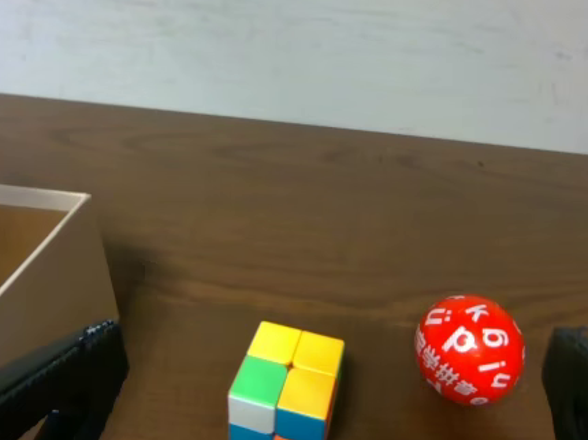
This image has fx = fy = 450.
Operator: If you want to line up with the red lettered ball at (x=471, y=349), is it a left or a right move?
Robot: I'm going with right.
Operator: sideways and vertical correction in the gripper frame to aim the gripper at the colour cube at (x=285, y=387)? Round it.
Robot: You'd move 2 centimetres to the left and 10 centimetres down.
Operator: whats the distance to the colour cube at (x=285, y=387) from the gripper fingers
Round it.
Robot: The colour cube at (x=285, y=387) is 14 centimetres away.
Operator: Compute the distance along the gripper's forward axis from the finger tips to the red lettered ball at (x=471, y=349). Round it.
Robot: Roughly 11 centimetres ahead of the tips.
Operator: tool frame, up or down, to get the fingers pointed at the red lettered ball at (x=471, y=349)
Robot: The gripper should go down.
